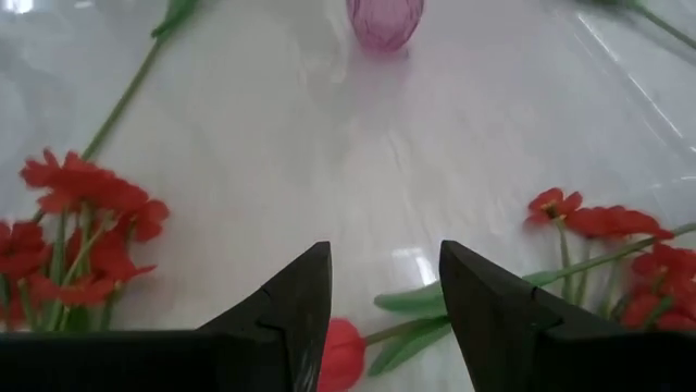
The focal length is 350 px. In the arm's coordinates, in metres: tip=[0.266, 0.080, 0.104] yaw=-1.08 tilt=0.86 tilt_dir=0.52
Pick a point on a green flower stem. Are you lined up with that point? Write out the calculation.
Green flower stem: at (407, 327)
Going straight down, the gripper lands at: (377, 319)
Offset right in the picture ≈ 0.017 m
Offset up in the picture ≈ -0.004 m
Picture right, in the arm's axes = (cos(yaw), sin(yaw)) = (cos(-1.08), sin(-1.08)) = (0.471, -0.882)
Picture up, in the arm's axes = (-sin(yaw), cos(yaw)) = (0.882, 0.471)
Move = offset right × picture right + offset up × picture up = 0.017 × (0.471, -0.882) + (-0.004) × (0.882, 0.471) = (0.004, -0.017) m
Goal = tip + move = (0.266, 0.080) + (0.004, -0.017) = (0.270, 0.063) m
Length of the move = √(0.004² + (-0.017)²) = 0.017 m
Lined up (within 0.02 m)? 0.017 < 0.02, so yes
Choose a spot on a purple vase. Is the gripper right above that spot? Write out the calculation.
Purple vase: at (385, 20)
Going straight down, the gripper lands at: (377, 319)
Offset right in the picture ≈ 0.011 m
Offset up in the picture ≈ 0.201 m
Picture right, in the arm's axes = (cos(yaw), sin(yaw)) = (cos(-1.08), sin(-1.08)) = (0.471, -0.882)
Picture up, in the arm's axes = (-sin(yaw), cos(yaw)) = (0.882, 0.471)
Move = offset right × picture right + offset up × picture up = 0.011 × (0.471, -0.882) + 0.201 × (0.882, 0.471) = (0.182, 0.085) m
Goal = tip + move = (0.266, 0.080) + (0.182, 0.085) = (0.448, 0.165) m
Length of the move = √(0.182² + 0.085²) = 0.201 m
Lined up (within 0.02 m)? 0.201 ≥ 0.02, so no
